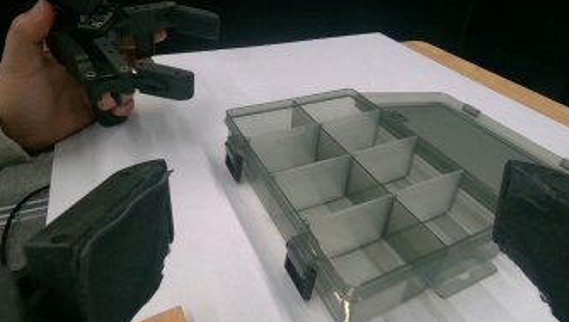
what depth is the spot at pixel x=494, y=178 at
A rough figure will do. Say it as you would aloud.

Three hundred ten millimetres.

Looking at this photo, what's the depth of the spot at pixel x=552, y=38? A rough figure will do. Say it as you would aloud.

One thousand two hundred ninety-eight millimetres.

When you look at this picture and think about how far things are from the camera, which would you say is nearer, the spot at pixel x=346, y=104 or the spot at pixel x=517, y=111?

The spot at pixel x=346, y=104.

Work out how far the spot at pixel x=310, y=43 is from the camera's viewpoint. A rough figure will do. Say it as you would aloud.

Five hundred ninety-five millimetres.

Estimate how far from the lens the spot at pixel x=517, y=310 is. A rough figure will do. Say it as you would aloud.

Two hundred fourteen millimetres.

